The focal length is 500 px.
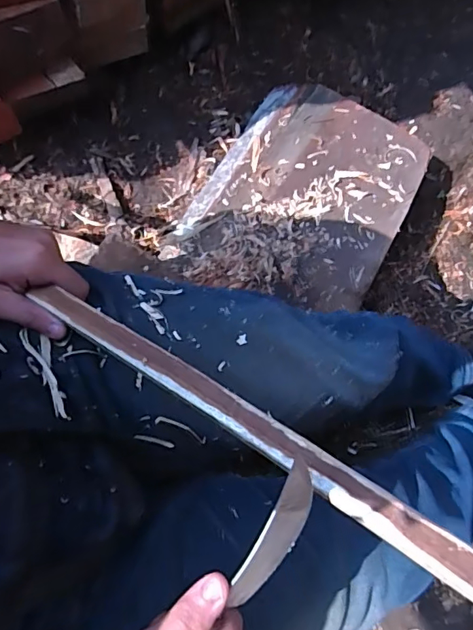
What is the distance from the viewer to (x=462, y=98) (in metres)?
0.994

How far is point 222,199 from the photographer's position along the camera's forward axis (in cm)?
81.3

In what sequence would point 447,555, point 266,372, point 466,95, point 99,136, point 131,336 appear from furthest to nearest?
point 466,95, point 99,136, point 266,372, point 131,336, point 447,555

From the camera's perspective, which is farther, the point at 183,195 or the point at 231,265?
the point at 183,195

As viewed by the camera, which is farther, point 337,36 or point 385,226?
point 337,36

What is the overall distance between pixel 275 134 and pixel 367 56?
0.322 meters

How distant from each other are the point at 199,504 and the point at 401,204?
59.5 centimetres

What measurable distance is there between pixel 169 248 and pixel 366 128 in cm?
40.2

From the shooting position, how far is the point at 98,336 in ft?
1.182

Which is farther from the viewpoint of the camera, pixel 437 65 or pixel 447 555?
pixel 437 65

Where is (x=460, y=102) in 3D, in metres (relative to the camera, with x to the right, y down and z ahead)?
(0.471, -0.448, 0.993)

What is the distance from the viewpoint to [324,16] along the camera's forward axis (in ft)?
3.225

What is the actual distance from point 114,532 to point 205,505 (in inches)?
3.79

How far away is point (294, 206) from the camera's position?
31.72 inches

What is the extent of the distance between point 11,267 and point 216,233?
17.81 inches

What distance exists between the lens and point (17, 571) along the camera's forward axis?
31.0 cm

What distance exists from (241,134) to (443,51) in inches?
19.50

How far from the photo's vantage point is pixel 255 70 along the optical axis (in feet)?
3.101

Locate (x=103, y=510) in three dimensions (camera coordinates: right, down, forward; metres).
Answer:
(-0.094, 0.138, 0.374)

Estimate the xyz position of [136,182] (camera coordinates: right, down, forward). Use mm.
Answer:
(-180, -241, 899)

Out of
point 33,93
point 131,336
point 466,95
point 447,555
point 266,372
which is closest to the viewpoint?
point 447,555

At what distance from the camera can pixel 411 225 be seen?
3.234ft

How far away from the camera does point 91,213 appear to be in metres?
0.870
